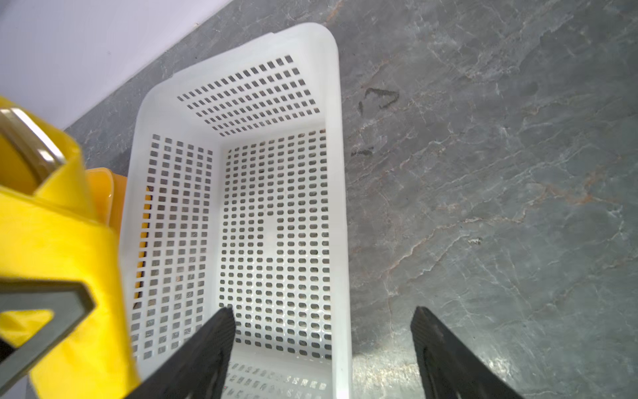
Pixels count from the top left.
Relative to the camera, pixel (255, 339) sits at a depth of 11.2 inches.
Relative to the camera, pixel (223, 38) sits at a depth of 15.9 inches.
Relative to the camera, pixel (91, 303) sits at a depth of 4.9 inches.
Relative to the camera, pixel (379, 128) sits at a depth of 10.5 inches.
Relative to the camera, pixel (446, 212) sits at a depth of 9.0 inches.
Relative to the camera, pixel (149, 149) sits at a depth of 10.9 inches.
